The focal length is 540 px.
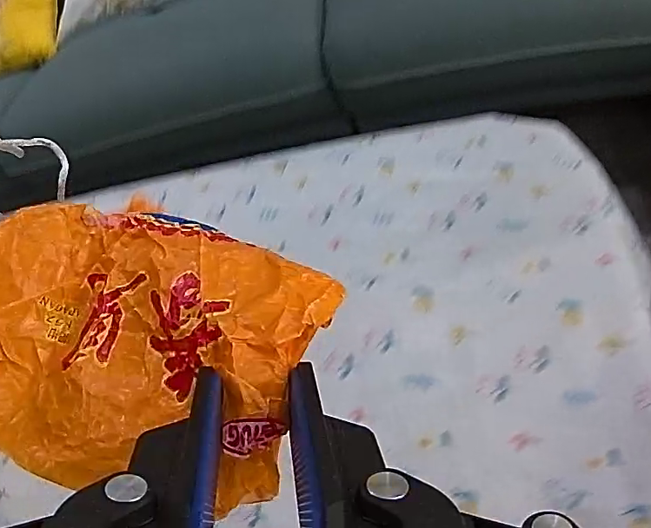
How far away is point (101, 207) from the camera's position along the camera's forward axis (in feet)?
1.689

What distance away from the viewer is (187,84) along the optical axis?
82.0 centimetres

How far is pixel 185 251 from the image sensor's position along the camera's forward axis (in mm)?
132

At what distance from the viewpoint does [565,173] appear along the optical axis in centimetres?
37.9

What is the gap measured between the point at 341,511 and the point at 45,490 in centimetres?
33.5

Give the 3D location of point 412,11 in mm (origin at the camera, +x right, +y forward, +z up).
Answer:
(136, 725, 367)

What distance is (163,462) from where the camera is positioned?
82mm

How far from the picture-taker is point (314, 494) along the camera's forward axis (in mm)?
78

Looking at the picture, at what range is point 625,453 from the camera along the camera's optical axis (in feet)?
0.804

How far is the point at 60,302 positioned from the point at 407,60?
28.03 inches

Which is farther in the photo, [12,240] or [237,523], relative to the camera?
[237,523]

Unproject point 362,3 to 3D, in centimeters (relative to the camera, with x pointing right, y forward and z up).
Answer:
(6.7, 76.9, 40.1)

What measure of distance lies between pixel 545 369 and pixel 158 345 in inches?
9.57

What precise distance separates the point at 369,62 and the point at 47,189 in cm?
66.2

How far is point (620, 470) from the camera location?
24.1 cm

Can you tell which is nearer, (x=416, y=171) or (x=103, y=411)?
(x=103, y=411)

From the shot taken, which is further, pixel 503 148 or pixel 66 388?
pixel 503 148

